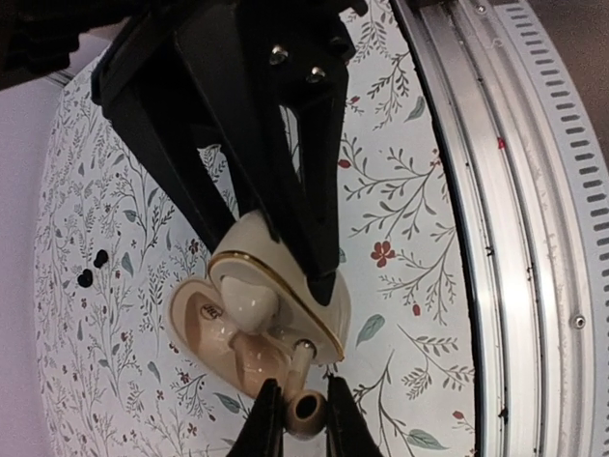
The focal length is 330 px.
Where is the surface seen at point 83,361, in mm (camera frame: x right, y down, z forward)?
(-322, 195, 379)

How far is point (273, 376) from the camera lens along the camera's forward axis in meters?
0.101

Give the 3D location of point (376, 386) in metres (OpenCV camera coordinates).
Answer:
(0.054, 0.119, 0.225)

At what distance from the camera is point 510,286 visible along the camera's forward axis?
19.9 cm

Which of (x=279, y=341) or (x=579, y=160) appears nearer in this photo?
(x=279, y=341)

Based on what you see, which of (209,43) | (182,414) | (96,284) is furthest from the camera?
(96,284)

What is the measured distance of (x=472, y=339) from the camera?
205 millimetres

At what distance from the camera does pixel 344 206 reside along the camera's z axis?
10.22 inches

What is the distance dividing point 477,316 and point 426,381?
0.195ft

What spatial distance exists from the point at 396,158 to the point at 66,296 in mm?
506

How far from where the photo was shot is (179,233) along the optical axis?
12.93 inches

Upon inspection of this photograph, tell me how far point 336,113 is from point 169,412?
1.131 ft

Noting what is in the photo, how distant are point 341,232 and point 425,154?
0.296 ft

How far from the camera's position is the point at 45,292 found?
45.7cm

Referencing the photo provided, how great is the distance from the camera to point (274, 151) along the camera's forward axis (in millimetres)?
80

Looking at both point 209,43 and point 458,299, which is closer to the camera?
point 209,43

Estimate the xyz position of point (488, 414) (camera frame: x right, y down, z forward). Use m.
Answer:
(0.133, 0.134, 0.187)

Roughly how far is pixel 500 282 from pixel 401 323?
0.254ft

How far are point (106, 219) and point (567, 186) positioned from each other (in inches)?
19.92

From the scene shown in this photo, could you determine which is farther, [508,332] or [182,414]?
[182,414]

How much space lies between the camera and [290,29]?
86 millimetres

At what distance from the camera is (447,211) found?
22.6cm

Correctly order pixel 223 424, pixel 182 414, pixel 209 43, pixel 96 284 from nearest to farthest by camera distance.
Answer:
pixel 209 43 < pixel 223 424 < pixel 182 414 < pixel 96 284
